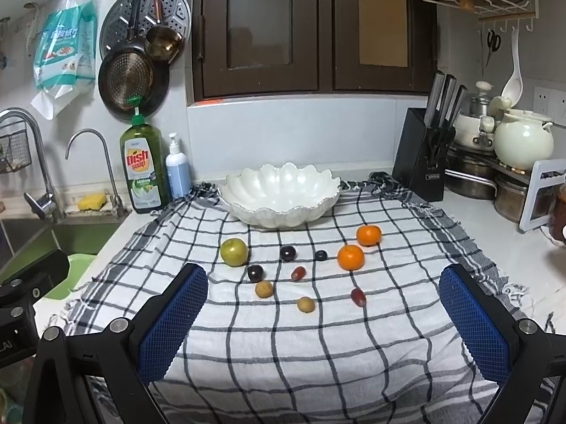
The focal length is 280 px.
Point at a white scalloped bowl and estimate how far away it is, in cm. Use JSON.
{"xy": [280, 196], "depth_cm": 71.8}
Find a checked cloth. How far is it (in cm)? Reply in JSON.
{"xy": [319, 352], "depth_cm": 29.4}
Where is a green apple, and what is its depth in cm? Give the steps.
Location: (233, 252)
Endpoints: (233, 237), (233, 267)
Size in pixels = 267 - 237 = 30 px
Real size ≈ 5.0 cm
Depth = focal length · real size / size in pixels = 280 · 5.0 / 30 = 46.7 cm
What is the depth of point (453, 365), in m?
0.254
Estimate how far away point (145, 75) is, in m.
0.575
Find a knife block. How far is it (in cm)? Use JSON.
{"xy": [427, 159], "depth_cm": 66.2}
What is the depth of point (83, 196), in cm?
65.8
